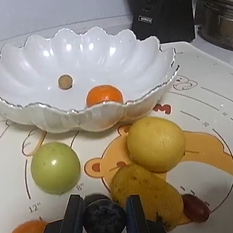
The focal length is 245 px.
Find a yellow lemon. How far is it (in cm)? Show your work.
Pixel: (155, 143)
Edge pixels: (129, 130), (182, 157)
Span in the image = √((182 - 129)² + (157 - 130)²) = 59 px
True span ≈ 6.0 cm
Distance from the camera = focal length · true span / span in the image = 245 · 6.0 / 59 = 24.9 cm
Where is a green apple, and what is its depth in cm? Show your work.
Pixel: (55, 167)
Edge pixels: (56, 141), (56, 194)
Span in the image = 194 - 141 = 53 px
True span ≈ 5.0 cm
Distance from the camera = focal length · true span / span in the image = 245 · 5.0 / 53 = 23.1 cm
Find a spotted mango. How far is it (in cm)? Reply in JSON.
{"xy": [147, 194], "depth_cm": 18.9}
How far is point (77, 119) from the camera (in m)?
0.24
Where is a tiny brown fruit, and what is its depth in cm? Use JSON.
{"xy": [64, 82], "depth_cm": 36.3}
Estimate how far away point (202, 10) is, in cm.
59.1
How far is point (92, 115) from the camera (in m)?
0.24
